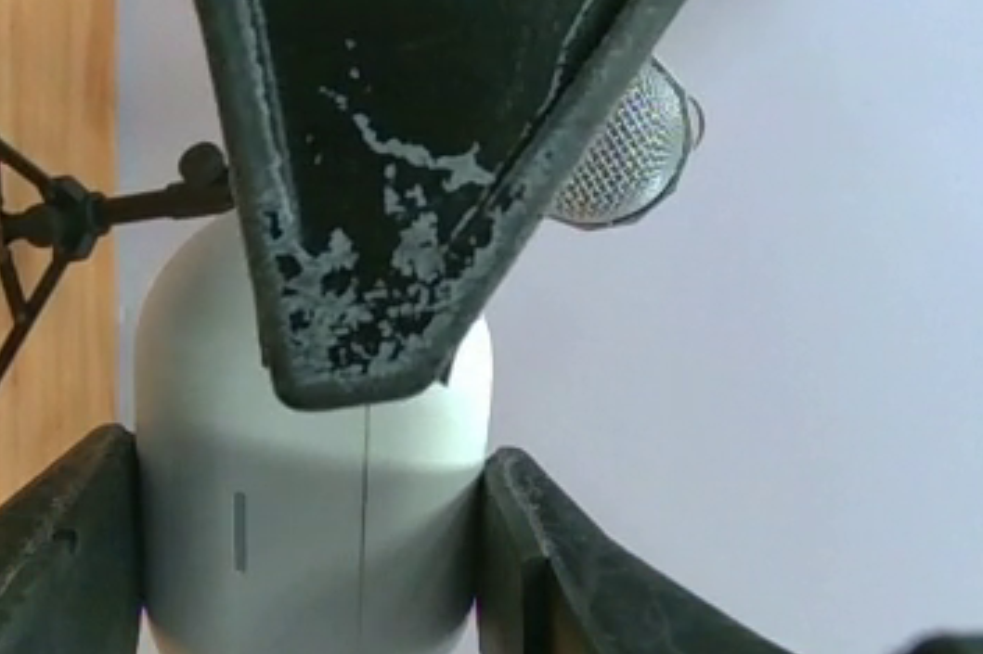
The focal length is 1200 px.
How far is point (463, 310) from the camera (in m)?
0.09
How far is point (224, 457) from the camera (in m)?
0.12
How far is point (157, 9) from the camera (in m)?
0.76
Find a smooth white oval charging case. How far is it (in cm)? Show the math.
Location: (307, 507)
Edges: (139, 464), (475, 497)
Size in pixels = sqrt((475 - 139)**2 + (497 - 464)**2) = 338 px
Physical size ~ 3.7 cm
Depth = focal length * physical size / size in pixels = 1200 * 3.7 / 338 = 13.1 cm
